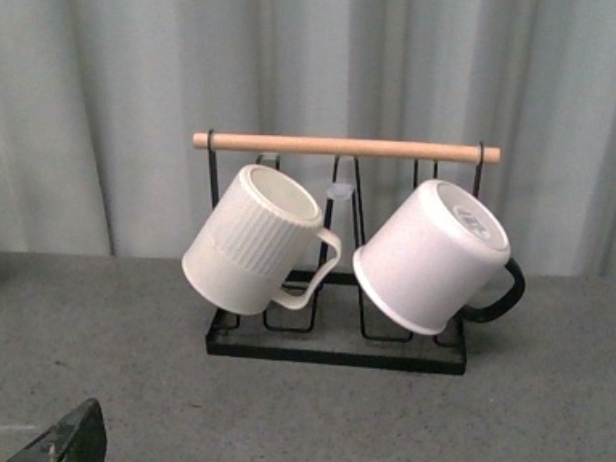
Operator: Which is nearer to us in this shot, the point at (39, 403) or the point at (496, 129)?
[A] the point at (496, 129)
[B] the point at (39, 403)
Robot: [B]
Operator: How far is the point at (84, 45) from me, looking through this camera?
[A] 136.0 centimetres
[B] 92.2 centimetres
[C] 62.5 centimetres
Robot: [C]
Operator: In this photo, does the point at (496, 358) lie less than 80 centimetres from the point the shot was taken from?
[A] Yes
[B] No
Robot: [A]
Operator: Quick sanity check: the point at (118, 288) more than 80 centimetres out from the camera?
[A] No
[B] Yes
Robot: [A]
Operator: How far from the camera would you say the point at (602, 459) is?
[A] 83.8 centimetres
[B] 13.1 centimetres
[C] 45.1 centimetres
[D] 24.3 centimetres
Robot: [C]
